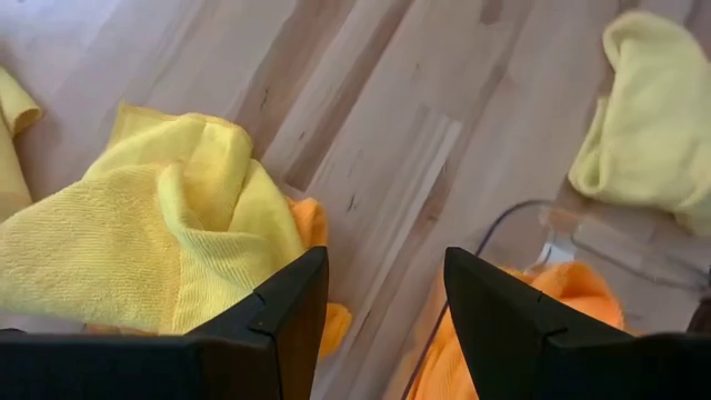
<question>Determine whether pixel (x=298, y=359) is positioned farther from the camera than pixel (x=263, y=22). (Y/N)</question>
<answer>N.</answer>
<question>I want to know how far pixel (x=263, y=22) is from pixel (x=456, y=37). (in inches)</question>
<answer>About 6.6 inches.</answer>
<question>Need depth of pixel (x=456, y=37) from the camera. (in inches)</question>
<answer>Its depth is about 12.3 inches.</answer>
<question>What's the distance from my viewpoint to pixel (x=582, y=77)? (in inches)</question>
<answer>Around 12.2 inches.</answer>
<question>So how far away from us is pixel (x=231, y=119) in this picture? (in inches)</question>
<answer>Its depth is about 11.7 inches.</answer>
